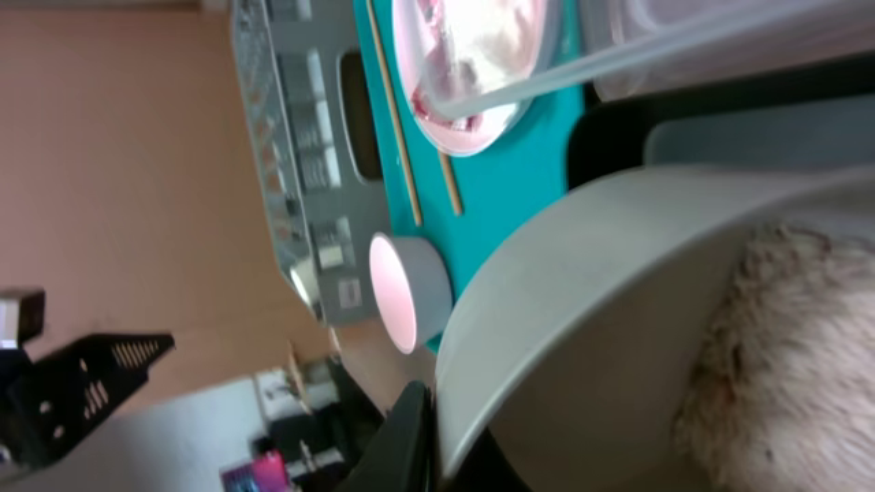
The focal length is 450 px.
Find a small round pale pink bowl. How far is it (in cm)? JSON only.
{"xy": [408, 272], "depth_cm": 39.5}
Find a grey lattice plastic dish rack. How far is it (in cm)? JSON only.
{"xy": [293, 36], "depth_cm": 47.9}
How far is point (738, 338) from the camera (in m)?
0.129
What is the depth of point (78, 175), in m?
0.841
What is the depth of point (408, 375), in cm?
62.1
